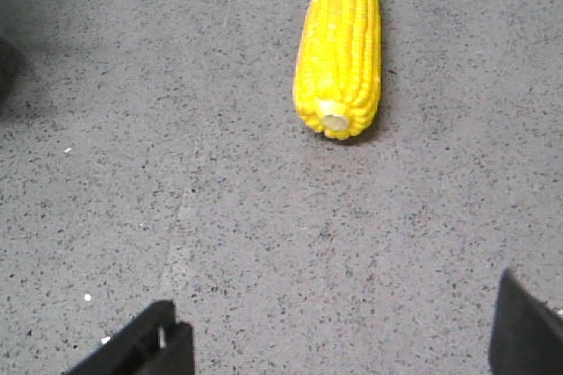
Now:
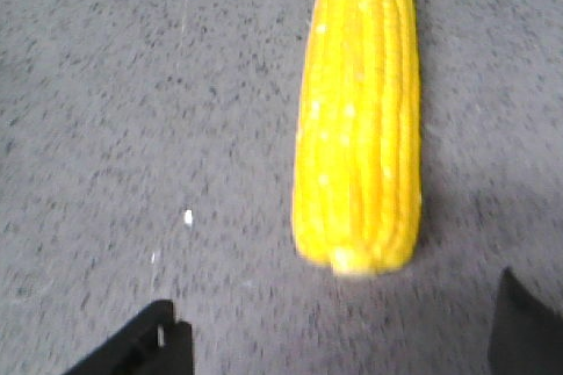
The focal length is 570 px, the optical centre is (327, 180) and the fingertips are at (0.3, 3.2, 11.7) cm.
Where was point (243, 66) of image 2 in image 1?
[264, 43]
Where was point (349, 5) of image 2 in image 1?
out of view
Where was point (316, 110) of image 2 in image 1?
[310, 33]
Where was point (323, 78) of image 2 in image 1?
[316, 17]
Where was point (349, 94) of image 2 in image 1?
[332, 19]
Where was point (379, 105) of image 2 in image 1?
[351, 25]
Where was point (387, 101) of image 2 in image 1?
[356, 25]
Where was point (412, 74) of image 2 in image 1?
[375, 20]
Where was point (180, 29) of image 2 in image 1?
[222, 25]
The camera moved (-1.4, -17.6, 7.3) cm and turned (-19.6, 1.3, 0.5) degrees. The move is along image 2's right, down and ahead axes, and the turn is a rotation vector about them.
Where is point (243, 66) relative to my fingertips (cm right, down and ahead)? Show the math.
Match in image 1: (264, 43)
Lens distortion: small
Corrected for the turn = (264, 43) rotated by (19.6, -1.3, -0.5) degrees = (237, -192)
Shift in y = -192 − 66 = -258 px
Pixels from centre = -192 − 180 = -372 px
Depth = (focal length × move down − pixels from centre × move ahead) / shift = (570 × (-17.6) − (-372) × 7.3) / (-258) = (-10032 − (-2715.6)) / (-258) = -7316.4 / (-258) = 28.4 cm
Right of the camera = (x − centre x) × depth / focal length = (243 − 327) × 28.4 / 570 = -4.2 cm
Down from the camera = (y − centre y) × depth / focal length = (66 − 180) × 28.4 / 570 = -5.7 cm
From the fingertips = (right, down, depth) − fingertips = (-4.2, -5.7, 28.4) − (0.3, 3.2, 11.7) = (-4.5, -8.9, 16.7) cm
Between the fingers? no
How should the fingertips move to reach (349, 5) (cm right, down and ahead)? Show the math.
Match in image 1: out of view, so can't triangulate
Estimated depth ≈ 24.2 cm
Right of the camera = (x − centre x) × depth / focal length = (349 − 327) × 24.2 / 570 = 0.9 cm
Down from the camera = (y − centre y) × depth / focal length = (5 − 180) × 24.2 / 570 = -7.4 cm
From the fingertips = (right, down, depth) − fingertips = (0.9, -7.4, 24.2) − (0.3, 3.2, 11.7) = (0.6, -10.6, 12.5) cm
Between the fingers? no
